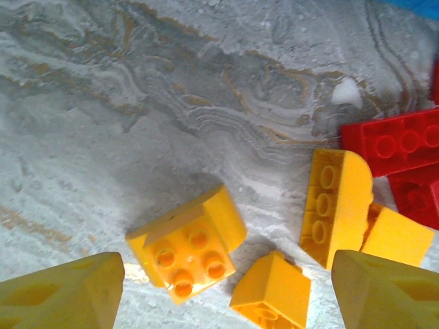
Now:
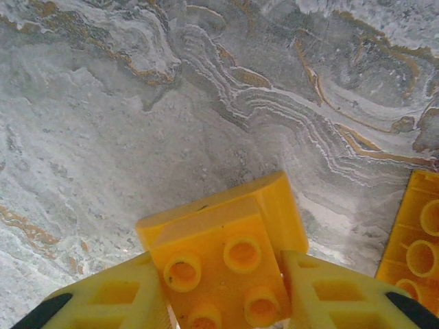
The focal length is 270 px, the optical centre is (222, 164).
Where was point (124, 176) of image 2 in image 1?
[116, 182]
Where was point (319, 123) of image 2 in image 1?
[248, 125]
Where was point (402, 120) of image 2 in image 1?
[302, 117]
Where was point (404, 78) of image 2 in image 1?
[298, 89]
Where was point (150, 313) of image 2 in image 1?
on the gripper
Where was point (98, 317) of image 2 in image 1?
on the gripper
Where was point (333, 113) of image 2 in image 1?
[256, 118]
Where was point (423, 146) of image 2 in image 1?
[318, 132]
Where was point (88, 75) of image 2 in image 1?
[79, 112]
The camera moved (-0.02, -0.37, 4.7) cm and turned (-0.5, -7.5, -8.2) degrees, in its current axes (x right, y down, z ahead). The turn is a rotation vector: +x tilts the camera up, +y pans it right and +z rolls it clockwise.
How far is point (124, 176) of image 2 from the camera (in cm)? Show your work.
Same point in image 1: (116, 182)
Lens distortion: small
Without the rotation = (116, 182) rotated by (0.5, 7.5, 8.2) degrees = (154, 167)
Shift in x = 154 - 124 = 30 px
Pixels from centre = 154 - 222 = -68 px
Depth = (focal length * move right - pixels from centre * move ahead) / shift = (270 * (-0.02) - (-68) * 4.7) / 30 = (-5.4 - (-319.6)) / 30 = 314.2 / 30 = 10.5 cm
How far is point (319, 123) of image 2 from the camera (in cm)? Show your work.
Same point in image 1: (248, 125)
Lens distortion: small
Without the rotation = (248, 125) rotated by (0.5, 7.5, 8.2) degrees = (290, 128)
Shift in x = 290 - 319 = -29 px
Pixels from centre = 290 - 222 = 68 px
Depth = (focal length * move right - pixels from centre * move ahead) / shift = (270 * (-0.02) - 68 * 4.7) / (-29) = (-5.4 - 319.6) / (-29) = -325 / (-29) = 11.2 cm
